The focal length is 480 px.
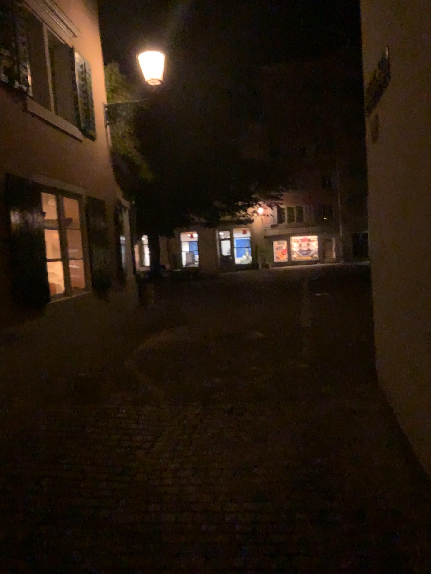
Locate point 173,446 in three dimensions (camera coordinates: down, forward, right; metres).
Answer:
(1.23, 3.56, -0.31)

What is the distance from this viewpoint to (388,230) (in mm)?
3094

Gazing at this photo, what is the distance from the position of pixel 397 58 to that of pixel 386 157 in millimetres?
574

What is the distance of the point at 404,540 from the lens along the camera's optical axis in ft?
7.46

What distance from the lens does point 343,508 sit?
2.56 metres

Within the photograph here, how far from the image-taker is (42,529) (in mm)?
2635

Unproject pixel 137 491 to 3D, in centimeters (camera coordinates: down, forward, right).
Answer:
(130, 297, -48)

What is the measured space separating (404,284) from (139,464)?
2133 millimetres

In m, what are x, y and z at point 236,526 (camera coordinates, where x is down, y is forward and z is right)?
(1.28, 2.51, 0.11)

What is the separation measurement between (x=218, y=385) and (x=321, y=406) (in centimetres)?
120

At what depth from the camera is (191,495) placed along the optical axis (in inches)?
112

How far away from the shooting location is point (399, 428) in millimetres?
3176

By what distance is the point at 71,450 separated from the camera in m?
3.59

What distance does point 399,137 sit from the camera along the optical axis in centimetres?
270

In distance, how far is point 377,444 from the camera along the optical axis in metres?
3.22

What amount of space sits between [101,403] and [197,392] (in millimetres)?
924

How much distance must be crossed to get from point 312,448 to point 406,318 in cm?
109
